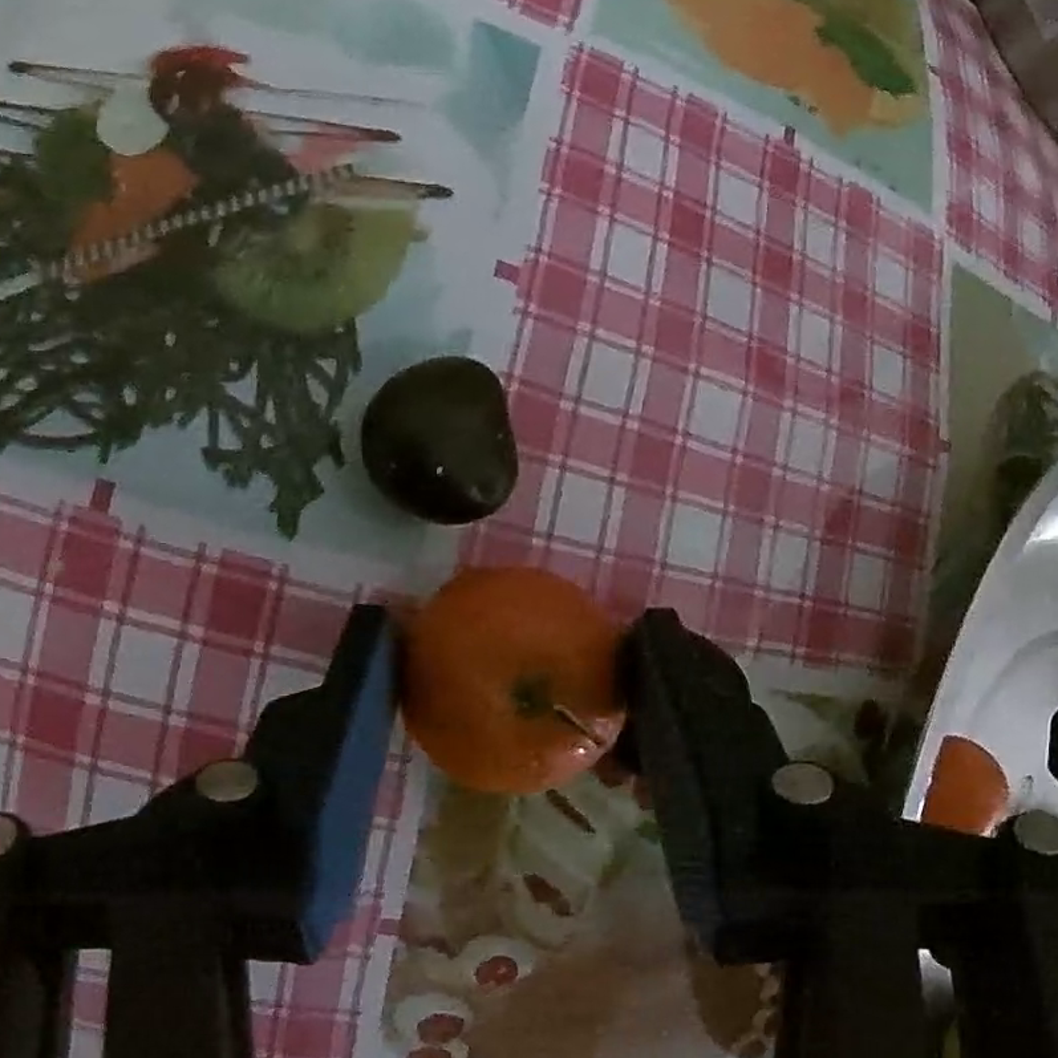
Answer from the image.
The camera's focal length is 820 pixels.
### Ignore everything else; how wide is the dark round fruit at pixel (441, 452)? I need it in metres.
0.024 m

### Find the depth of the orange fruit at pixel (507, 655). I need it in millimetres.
111 mm

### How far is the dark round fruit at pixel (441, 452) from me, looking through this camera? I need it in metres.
0.123 m

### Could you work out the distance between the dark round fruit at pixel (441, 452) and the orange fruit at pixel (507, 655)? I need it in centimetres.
3.2 cm

